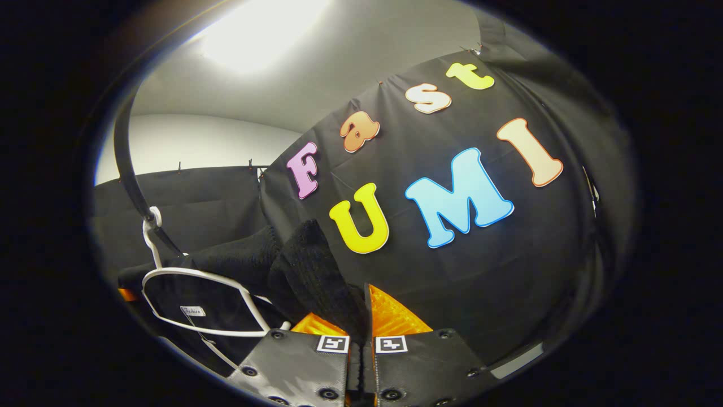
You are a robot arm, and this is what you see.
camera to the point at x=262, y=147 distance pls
Somewhere near 248.4 cm.
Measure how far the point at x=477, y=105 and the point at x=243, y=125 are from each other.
About 307.0 cm apart.
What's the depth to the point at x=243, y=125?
215.1 cm, roughly.
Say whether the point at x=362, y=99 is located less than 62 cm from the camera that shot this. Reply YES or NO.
NO.
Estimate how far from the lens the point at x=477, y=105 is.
Roughly 52.7 cm.
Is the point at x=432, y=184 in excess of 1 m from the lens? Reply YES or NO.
NO.
